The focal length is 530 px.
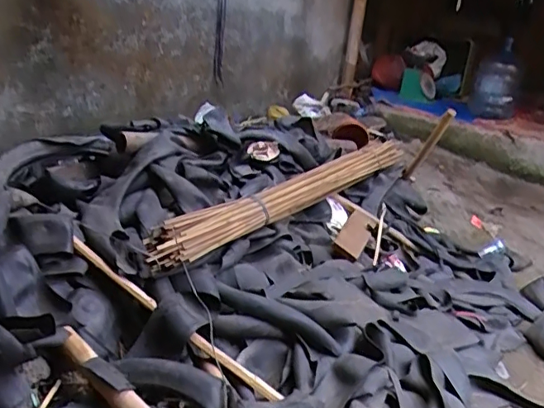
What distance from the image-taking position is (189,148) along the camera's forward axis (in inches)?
66.56

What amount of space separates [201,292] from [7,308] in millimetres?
405

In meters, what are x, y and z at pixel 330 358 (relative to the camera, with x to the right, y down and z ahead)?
(0.134, 0.355, 1.225)

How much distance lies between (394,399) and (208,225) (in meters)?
0.590

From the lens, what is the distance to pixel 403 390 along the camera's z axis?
1.214 metres

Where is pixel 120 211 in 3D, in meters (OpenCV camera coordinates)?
(-0.415, 0.019, 1.456)

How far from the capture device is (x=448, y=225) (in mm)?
2162

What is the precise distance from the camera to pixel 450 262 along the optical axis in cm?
177.2

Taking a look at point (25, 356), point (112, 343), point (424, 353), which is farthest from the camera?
point (424, 353)

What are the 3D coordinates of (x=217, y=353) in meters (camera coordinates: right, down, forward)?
(-0.118, 0.322, 1.144)

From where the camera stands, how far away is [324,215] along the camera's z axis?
170.6cm

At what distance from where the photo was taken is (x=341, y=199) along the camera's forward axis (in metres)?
1.802

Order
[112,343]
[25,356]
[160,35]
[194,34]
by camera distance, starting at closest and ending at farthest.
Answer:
[25,356]
[112,343]
[160,35]
[194,34]

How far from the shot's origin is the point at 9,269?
1.134m

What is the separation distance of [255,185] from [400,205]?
1.900 feet

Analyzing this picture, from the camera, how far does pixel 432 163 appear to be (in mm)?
2732

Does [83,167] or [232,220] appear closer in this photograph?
[232,220]

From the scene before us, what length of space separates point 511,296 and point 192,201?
40.62 inches

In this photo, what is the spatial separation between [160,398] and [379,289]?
70.9 centimetres

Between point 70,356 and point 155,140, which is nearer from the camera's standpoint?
point 70,356

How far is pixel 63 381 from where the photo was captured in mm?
1070

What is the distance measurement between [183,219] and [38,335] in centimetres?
43.6

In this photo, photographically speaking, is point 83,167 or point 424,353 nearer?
point 424,353
